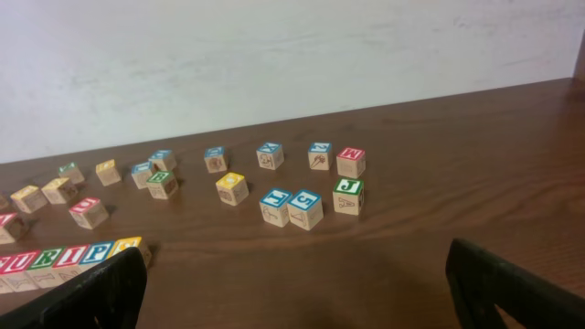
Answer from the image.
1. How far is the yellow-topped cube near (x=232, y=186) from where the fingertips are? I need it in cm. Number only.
29.9
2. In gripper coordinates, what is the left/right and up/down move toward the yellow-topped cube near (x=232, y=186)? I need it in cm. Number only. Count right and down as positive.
-7.5, 11.7
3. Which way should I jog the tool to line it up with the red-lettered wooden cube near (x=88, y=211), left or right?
left
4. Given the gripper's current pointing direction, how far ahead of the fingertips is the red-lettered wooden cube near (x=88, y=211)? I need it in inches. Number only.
10.1
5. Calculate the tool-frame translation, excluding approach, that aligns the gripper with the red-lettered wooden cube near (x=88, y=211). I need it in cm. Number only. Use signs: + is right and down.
-27.1, 15.1
